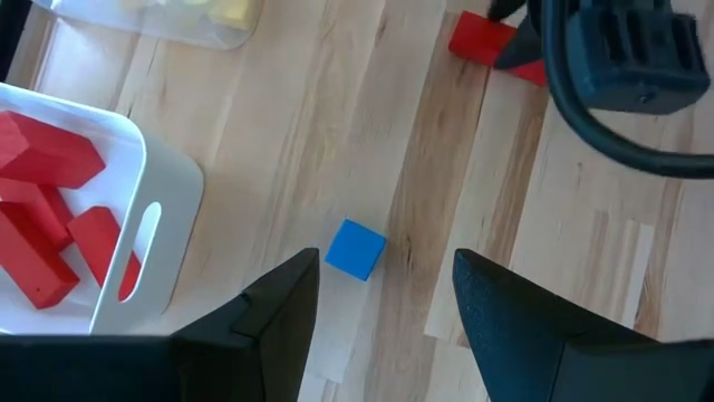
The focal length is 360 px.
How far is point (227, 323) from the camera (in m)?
0.062
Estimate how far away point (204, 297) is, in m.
0.260
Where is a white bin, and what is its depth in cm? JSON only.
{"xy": [147, 185], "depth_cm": 19.2}
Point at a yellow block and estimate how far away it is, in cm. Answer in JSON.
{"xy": [239, 20], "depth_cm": 26.4}
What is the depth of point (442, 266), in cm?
25.2
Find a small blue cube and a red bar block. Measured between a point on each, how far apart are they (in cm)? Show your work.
Small blue cube: pixel (358, 243), depth ≈ 22.7 cm
Red bar block: pixel (50, 156), depth ≈ 22.6 cm
Offset across the image ≈ 20.2 cm
Depth offset = 22.7 − 22.6 = 0.1 cm
Straight-line distance = √(offset across the image² + depth offset²) = √(20.2² + 0.1²) = 20.2 cm
